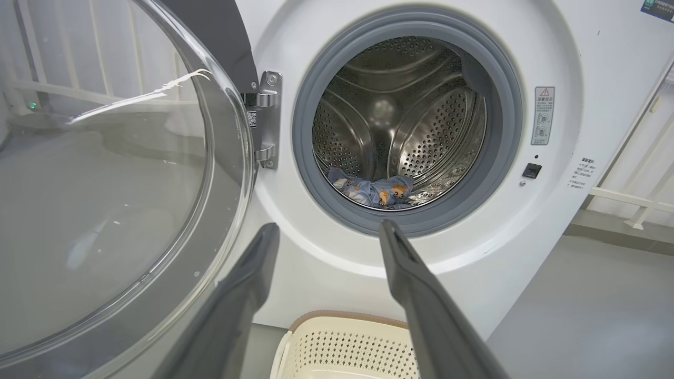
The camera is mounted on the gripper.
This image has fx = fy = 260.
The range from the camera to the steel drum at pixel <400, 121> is 0.58 m.
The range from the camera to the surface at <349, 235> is 0.42 m.
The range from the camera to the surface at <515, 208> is 0.37 m.
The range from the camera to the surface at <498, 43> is 0.29 m.
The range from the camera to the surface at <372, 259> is 0.43 m.
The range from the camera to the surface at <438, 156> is 0.59 m.
